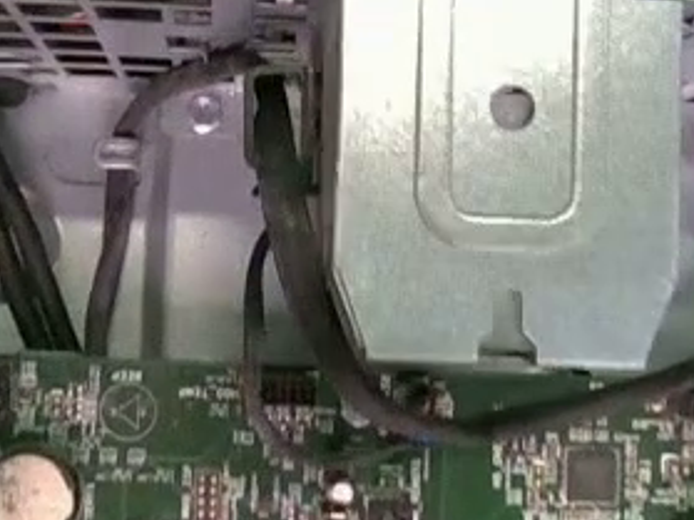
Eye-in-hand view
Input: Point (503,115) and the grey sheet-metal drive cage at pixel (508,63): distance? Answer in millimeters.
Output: about 7 mm
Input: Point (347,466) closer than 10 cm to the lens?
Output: no
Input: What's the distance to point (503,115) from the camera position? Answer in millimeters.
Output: about 143 mm
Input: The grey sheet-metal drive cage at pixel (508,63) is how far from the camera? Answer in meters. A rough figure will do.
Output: about 0.14 m
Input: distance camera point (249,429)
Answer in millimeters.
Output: about 219 mm
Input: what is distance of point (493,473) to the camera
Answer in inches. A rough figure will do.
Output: about 9 in
